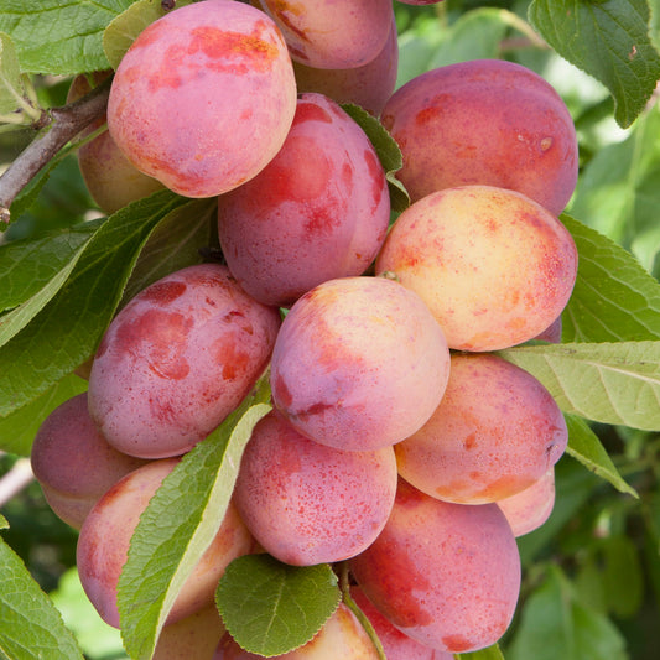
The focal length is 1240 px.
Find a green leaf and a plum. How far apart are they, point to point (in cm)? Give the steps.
Green leaf: pixel (275, 602), depth ≈ 29.7 cm
Plum: pixel (307, 209), depth ≈ 29.0 cm
Difference in the image plane ≈ 9.3 cm
Depth difference = 29.7 - 29.0 = 0.7 cm
Total distance = √(difference in the image plane² + depth difference²) = √(9.3² + 0.7²) = 9.3 cm
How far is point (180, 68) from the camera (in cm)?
26.5
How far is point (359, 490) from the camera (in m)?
0.287
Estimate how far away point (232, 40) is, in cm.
26.9
